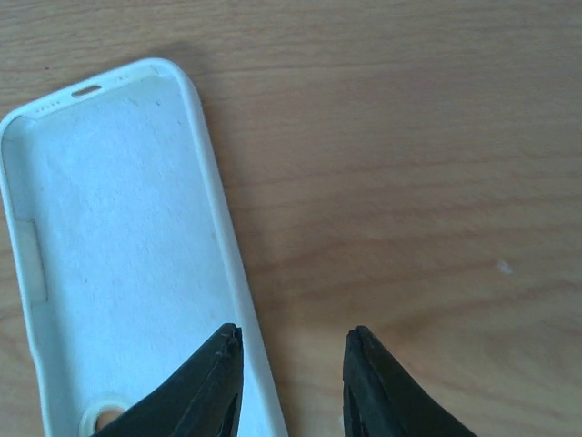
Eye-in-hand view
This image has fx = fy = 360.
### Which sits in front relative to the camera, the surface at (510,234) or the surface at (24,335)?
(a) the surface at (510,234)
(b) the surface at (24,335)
a

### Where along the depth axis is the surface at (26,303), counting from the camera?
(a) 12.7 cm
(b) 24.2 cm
a

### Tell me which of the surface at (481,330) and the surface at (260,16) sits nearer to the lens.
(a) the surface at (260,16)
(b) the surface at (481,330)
b

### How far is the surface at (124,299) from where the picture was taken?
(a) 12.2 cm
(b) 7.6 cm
a

